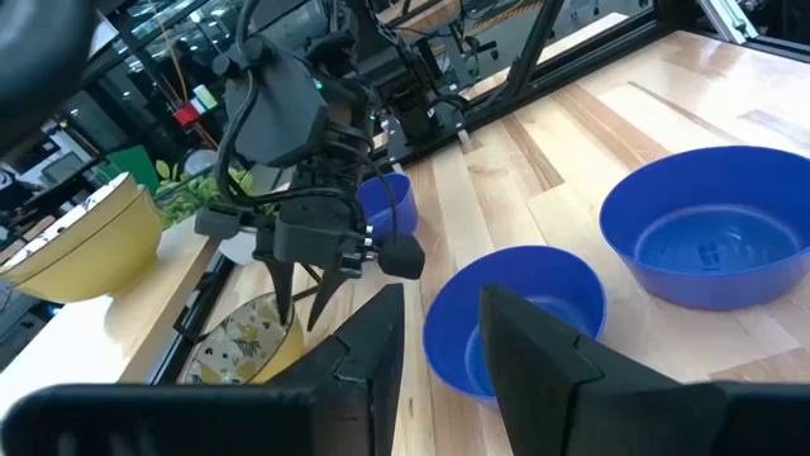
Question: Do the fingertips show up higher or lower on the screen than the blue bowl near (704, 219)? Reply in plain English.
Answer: The fingertips are lower in the photo.

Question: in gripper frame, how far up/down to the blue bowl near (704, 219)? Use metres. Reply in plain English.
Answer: The up/down move of the end effector in its own frame that lines it up with the blue bowl near (704, 219) is 0.040 m down.

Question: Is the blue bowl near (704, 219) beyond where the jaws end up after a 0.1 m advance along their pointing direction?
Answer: Yep.

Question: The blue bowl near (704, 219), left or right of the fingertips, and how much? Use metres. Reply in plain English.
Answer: The arm's lateral step to align the jaws with the blue bowl near (704, 219) is 0.212 m to the right.

